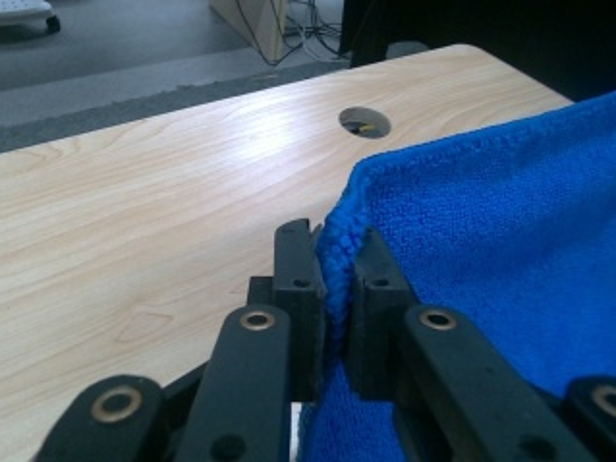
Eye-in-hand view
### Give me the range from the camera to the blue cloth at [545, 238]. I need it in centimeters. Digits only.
19.6

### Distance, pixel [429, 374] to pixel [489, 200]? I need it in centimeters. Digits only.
13.5

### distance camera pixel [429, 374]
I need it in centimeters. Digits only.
6.3

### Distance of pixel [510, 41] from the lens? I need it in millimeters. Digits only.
1066

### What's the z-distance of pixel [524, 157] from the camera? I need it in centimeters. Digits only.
18.2

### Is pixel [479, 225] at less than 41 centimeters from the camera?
Yes.

